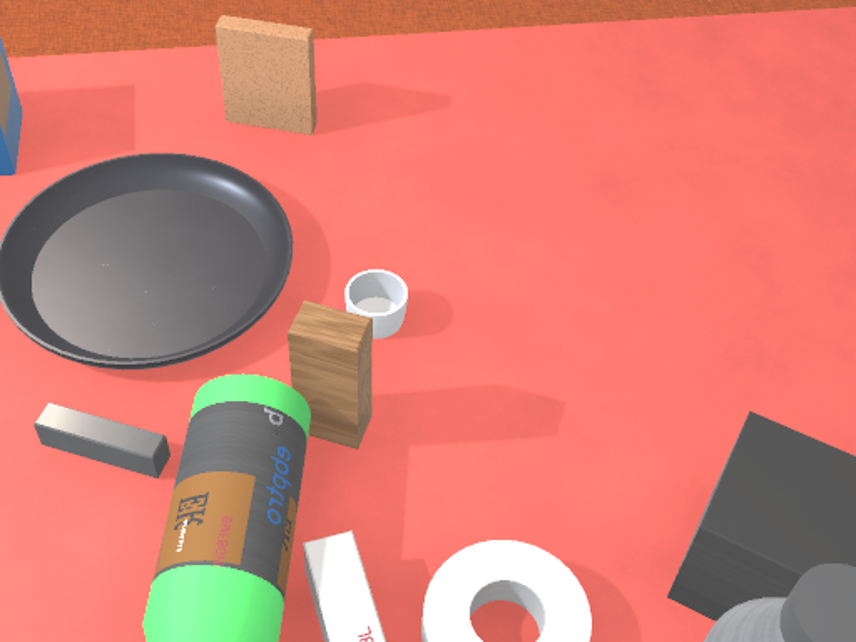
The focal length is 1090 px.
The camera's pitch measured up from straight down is 40 degrees.
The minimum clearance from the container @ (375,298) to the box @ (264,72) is 5 in.
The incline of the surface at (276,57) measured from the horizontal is 90 degrees.
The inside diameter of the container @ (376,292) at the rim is 1 in.
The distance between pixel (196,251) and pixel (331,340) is 6 in.
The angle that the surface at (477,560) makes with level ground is 0 degrees.
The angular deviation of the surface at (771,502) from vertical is 90 degrees.
